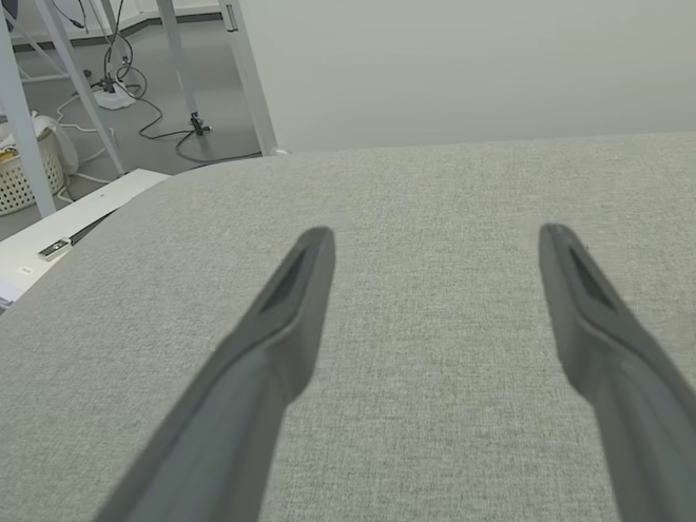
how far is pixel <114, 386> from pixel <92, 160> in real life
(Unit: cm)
122.8
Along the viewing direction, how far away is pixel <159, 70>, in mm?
2004
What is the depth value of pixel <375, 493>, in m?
0.202
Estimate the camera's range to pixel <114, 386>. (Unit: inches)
10.8
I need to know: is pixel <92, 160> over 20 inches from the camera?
Yes.
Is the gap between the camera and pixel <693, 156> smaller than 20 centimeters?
No.
